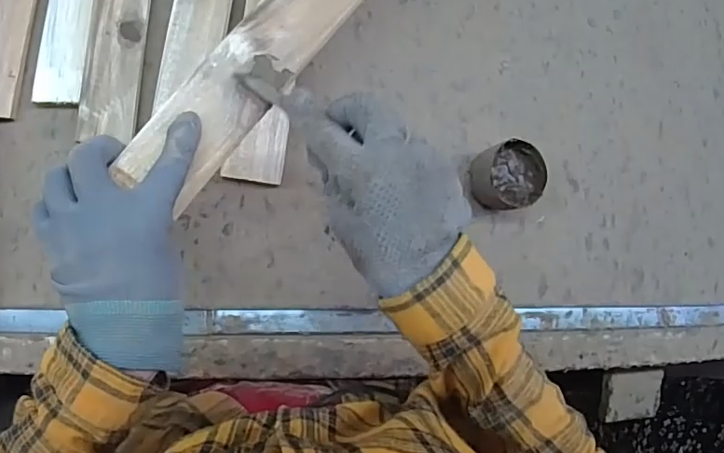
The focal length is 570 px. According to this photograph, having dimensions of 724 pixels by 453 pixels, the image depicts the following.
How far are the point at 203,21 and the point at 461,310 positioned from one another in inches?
12.48

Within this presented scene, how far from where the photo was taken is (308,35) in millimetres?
360

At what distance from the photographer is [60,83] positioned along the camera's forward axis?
1.412 ft

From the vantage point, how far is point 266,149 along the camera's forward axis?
459 millimetres

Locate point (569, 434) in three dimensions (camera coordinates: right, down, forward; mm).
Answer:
(144, 127, 343)

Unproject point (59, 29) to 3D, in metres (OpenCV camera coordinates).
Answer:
(-0.251, -0.182, 0.430)

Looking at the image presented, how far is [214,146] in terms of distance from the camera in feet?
1.077

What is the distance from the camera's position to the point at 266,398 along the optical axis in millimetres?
408

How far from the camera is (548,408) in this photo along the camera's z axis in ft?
1.129

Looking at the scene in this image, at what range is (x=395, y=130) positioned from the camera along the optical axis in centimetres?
31.1

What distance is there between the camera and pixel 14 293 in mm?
431

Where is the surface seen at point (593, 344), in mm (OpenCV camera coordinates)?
(238, 107, 534)

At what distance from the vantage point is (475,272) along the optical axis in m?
0.330
